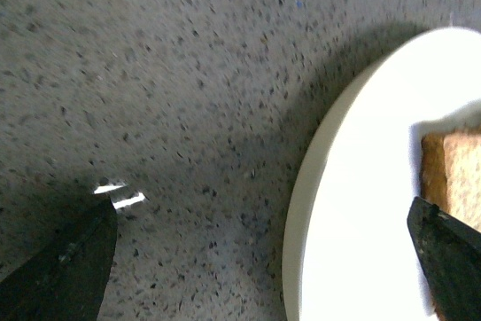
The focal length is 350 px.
Operator: To reach the white plate near <354, 290>, which way would the bread near <465, 161> need to slide across the image, right or left?
[a] left [b] right
Robot: a
Operator: do the fingertips undershoot the bread near <465, 161> when the gripper goes 30 millimetres forward?
[a] No [b] Yes
Robot: b
Operator: For the bread near <465, 161> to reach the white plate near <354, 290>, which vertical direction in the image does it need to move?
[a] up [b] down
Robot: b
